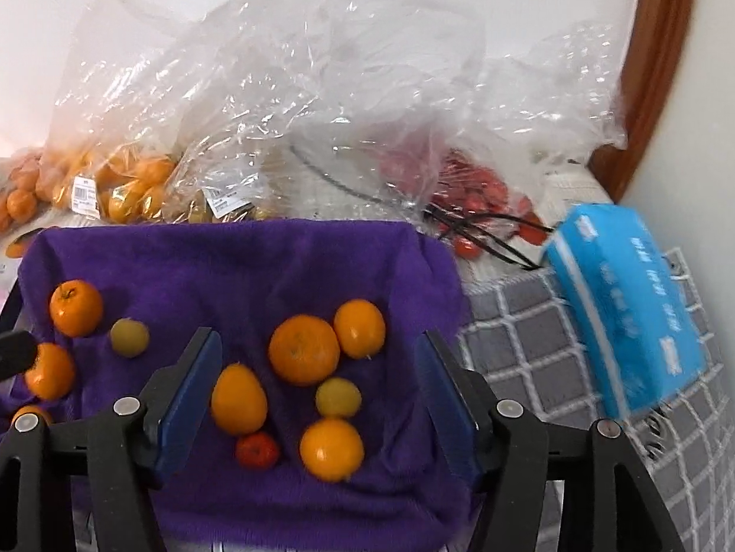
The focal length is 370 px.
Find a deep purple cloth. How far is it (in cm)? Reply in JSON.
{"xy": [230, 278], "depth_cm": 26.3}
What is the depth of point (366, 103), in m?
0.21
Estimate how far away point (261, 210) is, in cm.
29.1
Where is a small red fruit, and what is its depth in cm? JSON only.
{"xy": [257, 451], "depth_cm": 17.2}
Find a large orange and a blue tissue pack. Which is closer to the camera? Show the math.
Large orange: pixel (303, 347), depth ≈ 20.1 cm
Blue tissue pack: pixel (618, 304), depth ≈ 17.6 cm
Comparison: 17.6 < 20.1
Closer: blue tissue pack
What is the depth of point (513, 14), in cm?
28.7
